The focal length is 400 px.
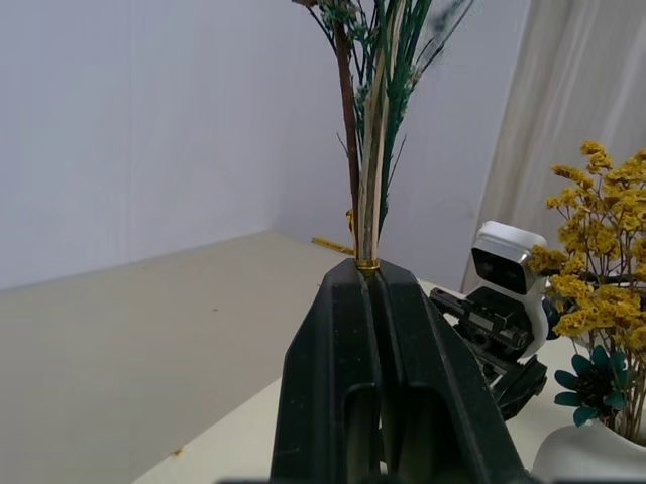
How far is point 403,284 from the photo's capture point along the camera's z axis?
7.9cm

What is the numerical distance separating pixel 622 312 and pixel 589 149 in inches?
3.58

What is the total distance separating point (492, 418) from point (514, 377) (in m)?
0.242

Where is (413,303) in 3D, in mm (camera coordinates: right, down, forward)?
(17, 11, 74)

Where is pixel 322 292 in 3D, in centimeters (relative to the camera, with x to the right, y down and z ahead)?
(0.0, 1.0, 7.9)

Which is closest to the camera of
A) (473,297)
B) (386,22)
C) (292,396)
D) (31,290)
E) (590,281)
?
(292,396)

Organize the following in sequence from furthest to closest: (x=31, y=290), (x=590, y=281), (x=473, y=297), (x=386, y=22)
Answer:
(x=31, y=290) → (x=473, y=297) → (x=590, y=281) → (x=386, y=22)

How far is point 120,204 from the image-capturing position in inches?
26.94

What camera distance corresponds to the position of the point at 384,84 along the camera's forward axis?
0.285 feet

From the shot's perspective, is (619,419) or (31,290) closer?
(619,419)

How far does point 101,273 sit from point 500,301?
0.597m

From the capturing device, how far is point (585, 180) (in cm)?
22.2

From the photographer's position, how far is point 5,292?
1.740ft

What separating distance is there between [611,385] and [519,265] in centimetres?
8.7

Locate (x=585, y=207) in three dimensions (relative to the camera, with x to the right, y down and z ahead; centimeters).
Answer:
(14.4, -2.0, 21.8)

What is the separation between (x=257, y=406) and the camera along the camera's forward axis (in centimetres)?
39.5

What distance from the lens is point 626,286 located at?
0.211m

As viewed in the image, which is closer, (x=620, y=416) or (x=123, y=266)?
(x=620, y=416)

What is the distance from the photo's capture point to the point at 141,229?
2.405ft

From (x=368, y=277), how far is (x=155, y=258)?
72.2 centimetres

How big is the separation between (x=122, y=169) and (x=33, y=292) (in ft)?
0.791

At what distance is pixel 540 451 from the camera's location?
0.821 feet

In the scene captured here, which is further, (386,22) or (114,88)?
(114,88)
